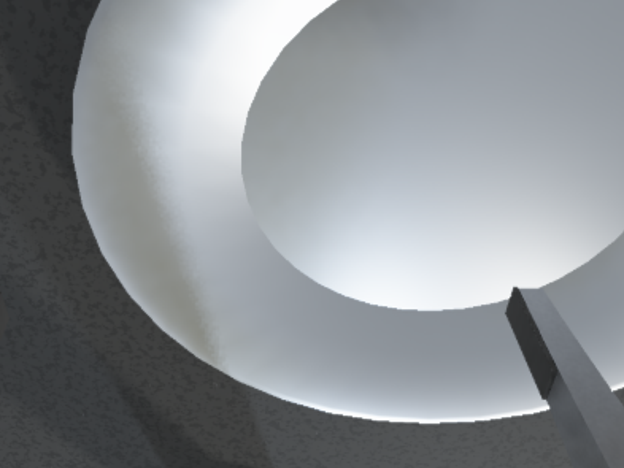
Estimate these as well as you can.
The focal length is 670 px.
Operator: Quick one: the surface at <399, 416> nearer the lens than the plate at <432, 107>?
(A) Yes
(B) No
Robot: B
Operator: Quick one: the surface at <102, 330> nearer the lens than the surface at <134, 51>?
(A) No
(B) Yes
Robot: A
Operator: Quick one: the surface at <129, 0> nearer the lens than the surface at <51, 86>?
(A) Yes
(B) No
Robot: A
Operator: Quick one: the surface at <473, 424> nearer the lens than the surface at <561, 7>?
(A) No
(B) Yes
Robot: A
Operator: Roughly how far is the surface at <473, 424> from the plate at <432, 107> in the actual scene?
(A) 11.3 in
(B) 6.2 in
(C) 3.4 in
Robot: B
